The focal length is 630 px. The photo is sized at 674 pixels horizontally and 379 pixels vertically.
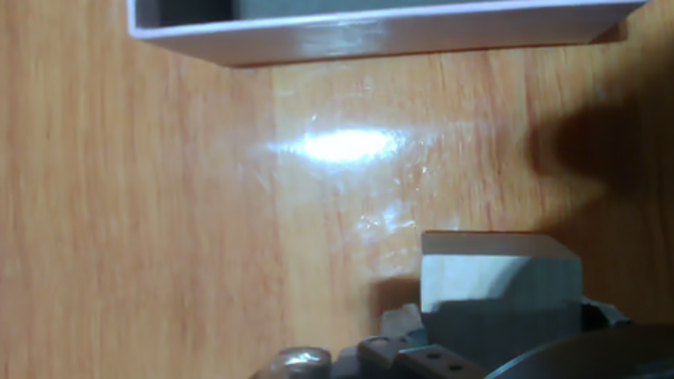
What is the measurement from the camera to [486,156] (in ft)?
0.786

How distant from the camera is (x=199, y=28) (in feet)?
0.592

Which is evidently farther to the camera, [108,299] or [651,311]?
[108,299]

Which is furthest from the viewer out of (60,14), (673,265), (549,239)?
(60,14)

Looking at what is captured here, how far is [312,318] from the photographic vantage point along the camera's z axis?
10.00 inches

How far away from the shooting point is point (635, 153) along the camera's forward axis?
0.758ft

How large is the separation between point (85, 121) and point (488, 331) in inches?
7.22

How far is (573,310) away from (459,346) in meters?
0.033

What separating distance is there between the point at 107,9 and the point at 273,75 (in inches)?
2.85

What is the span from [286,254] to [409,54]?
9.3 cm

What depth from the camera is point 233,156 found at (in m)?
0.255

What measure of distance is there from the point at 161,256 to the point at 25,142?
7.3cm

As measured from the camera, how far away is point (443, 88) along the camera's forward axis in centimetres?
24.1

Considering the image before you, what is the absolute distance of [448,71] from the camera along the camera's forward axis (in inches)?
9.45

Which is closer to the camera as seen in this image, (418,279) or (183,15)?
(183,15)

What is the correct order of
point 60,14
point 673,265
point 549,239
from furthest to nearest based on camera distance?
point 60,14
point 673,265
point 549,239

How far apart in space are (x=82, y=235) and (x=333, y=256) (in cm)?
10.4

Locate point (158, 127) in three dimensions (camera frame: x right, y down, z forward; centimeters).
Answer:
(-7.1, -2.5, 25.9)

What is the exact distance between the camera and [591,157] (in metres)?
0.234

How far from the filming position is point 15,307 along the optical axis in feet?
0.898

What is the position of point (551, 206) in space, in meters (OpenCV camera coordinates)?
(0.083, 0.006, 0.237)

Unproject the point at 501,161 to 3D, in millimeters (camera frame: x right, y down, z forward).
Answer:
(64, -11, 239)

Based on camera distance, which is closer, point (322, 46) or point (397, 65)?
point (322, 46)
